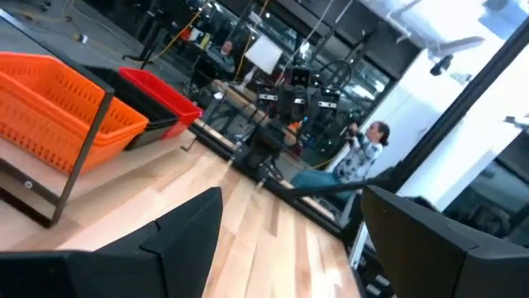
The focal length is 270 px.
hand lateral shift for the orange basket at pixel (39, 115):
left 23.8 cm
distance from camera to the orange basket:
26.4 cm
